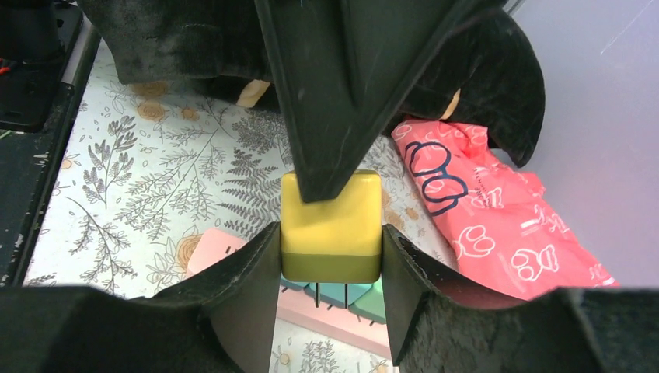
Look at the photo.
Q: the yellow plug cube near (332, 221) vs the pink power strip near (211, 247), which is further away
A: The pink power strip.
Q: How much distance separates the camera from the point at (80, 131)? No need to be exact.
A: 31 cm.
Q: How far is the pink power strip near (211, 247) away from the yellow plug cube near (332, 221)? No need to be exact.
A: 17 cm.
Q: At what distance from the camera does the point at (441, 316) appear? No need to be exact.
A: 6 cm.
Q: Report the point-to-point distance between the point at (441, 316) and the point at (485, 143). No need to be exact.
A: 53 cm.
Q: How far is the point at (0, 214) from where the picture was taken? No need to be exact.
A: 24 cm.
